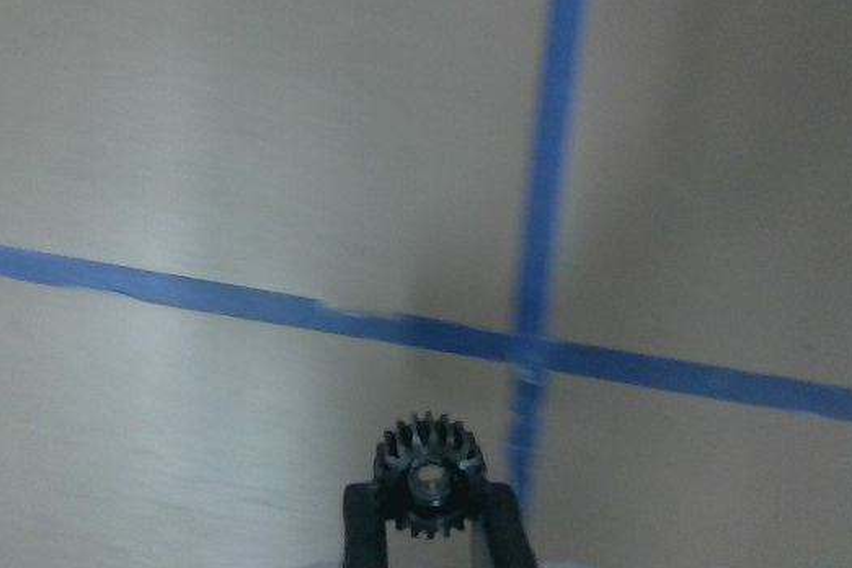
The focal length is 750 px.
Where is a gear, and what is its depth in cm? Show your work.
Location: (431, 467)
Edges: (420, 419), (441, 531)
Span in the image = √((441 - 420)² + (531 - 419)²) = 114 px
Physical span ≈ 2.2 cm
Distance from the camera = focal length · physical span / span in the image = 750 · 2.2 / 114 = 14.5 cm
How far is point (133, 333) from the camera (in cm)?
25.0
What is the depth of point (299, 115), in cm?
23.2
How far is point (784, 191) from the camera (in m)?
0.224
